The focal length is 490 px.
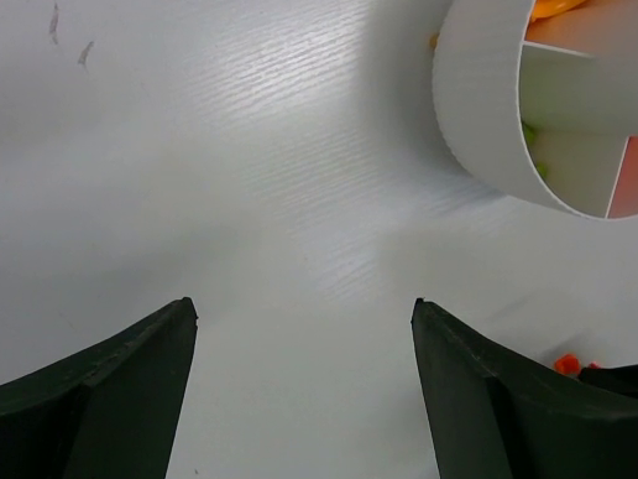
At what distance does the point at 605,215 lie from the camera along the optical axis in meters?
0.243

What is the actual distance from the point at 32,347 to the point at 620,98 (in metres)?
0.317

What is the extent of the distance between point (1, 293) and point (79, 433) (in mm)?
212

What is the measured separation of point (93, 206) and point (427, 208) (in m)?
0.199

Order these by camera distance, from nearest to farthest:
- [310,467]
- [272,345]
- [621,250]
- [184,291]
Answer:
[184,291] < [272,345] < [310,467] < [621,250]

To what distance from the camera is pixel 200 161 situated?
265 mm

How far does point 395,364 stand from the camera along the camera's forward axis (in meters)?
0.344

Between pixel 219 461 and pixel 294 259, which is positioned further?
pixel 219 461

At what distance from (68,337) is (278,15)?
0.209m

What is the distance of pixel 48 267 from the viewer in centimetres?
25.5

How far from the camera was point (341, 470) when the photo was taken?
0.356m

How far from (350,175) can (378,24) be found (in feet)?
0.283

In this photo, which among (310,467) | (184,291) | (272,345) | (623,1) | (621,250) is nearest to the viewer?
(623,1)

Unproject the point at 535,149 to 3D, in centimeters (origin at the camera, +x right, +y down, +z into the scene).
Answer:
(13.1, -5.4, 29.0)

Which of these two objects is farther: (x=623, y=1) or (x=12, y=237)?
(x=12, y=237)

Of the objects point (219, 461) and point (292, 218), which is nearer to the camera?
point (292, 218)

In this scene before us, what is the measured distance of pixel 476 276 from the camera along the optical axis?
34.5 centimetres

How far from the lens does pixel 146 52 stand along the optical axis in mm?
243

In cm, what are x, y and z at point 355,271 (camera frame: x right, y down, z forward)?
(2.4, 2.1, 31.3)

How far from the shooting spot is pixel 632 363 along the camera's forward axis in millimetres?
427

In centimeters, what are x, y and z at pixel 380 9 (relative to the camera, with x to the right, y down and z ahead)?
(3.4, -12.9, 27.3)

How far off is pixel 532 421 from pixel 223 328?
24.8cm

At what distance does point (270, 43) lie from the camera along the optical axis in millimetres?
260
